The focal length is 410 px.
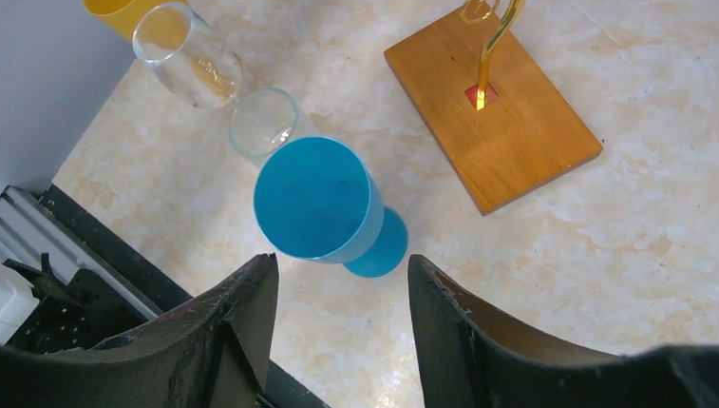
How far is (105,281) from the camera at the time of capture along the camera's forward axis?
19.14 inches

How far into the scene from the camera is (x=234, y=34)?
55.1 cm

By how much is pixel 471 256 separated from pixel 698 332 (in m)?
0.18

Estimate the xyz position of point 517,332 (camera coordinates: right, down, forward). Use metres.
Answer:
(0.031, 0.025, 0.081)

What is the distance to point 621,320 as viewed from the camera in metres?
0.34

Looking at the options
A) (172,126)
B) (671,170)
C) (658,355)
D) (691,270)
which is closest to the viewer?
(658,355)

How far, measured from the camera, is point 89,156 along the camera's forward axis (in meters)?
0.56

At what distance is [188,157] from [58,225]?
212 millimetres

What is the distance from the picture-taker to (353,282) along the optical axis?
16.26 inches

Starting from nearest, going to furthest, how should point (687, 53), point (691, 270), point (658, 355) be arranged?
point (658, 355)
point (691, 270)
point (687, 53)

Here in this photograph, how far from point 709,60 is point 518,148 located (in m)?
0.20

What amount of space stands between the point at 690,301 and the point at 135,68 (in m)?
0.70

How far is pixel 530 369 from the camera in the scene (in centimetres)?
5.0

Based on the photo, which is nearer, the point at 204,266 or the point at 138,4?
the point at 138,4

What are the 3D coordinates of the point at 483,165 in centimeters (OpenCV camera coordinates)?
(11.8, -3.6, 39.2)

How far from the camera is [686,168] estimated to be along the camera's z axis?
0.36 meters

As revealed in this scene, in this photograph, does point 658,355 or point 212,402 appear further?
point 212,402

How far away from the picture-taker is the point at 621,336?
34.2 cm

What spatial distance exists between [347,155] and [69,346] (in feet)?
1.02

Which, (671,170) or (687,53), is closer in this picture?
(671,170)

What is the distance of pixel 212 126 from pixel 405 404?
0.39 metres

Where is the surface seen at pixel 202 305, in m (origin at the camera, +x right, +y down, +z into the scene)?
(-0.036, 0.024, 0.094)

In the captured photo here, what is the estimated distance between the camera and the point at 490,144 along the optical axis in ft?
1.30
